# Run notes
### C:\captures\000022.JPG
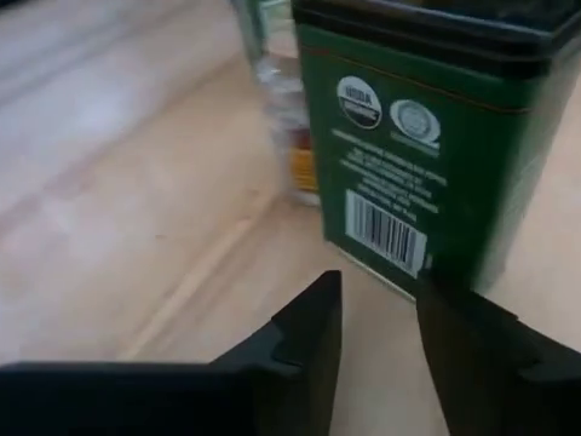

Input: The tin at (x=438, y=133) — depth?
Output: It's roughly 7.2 cm from the lens.
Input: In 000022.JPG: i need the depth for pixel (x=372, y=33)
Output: Maybe 7.0 cm.
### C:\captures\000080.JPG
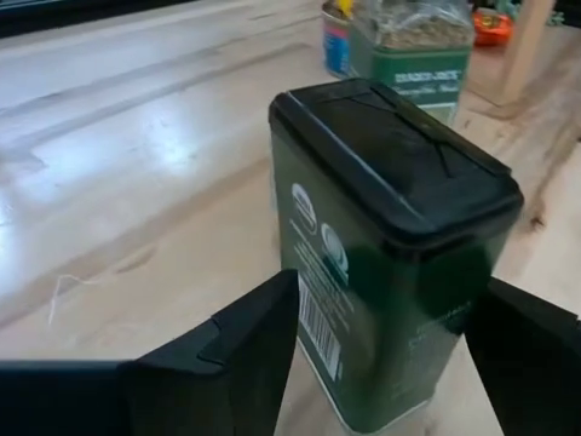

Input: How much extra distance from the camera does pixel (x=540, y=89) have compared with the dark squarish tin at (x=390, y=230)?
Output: Depth difference is 23.6 cm.
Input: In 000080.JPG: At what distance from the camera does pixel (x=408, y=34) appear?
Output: About 14.0 cm from the camera.
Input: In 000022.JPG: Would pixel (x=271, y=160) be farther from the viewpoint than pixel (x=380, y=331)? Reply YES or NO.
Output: YES
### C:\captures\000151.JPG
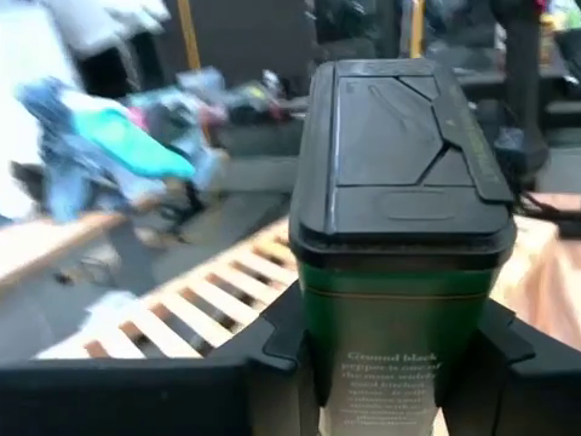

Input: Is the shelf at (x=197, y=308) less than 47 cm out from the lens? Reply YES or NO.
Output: YES
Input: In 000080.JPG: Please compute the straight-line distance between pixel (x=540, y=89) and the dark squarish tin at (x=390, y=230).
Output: About 32.0 cm.
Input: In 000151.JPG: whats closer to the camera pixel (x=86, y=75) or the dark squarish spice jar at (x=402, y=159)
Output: Looks like the dark squarish spice jar at (x=402, y=159).
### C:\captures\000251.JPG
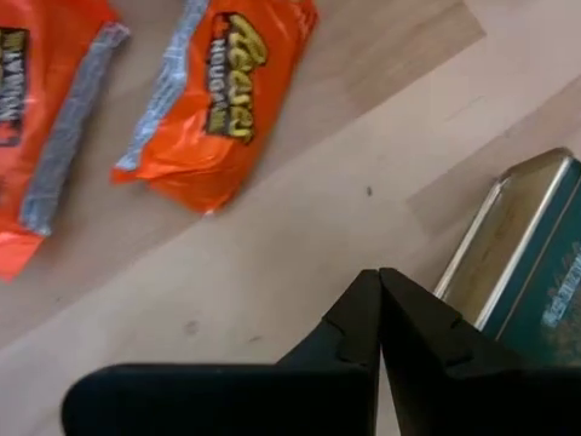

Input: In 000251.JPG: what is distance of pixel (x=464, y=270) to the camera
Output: 10.8 cm from the camera.
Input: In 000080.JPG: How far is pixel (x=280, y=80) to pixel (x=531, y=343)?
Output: The distance is about 27.8 cm.
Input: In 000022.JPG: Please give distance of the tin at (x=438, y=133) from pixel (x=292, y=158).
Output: Approximately 7.2 cm.
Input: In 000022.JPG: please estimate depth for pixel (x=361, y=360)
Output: Roughly 10.8 cm.
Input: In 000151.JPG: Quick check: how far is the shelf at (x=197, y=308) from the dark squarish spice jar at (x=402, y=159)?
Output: roughly 32.5 cm
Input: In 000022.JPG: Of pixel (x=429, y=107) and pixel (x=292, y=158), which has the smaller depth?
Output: Pixel (x=429, y=107) is the nearer one.
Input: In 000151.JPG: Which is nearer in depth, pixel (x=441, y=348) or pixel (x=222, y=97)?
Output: Closer: pixel (x=441, y=348)
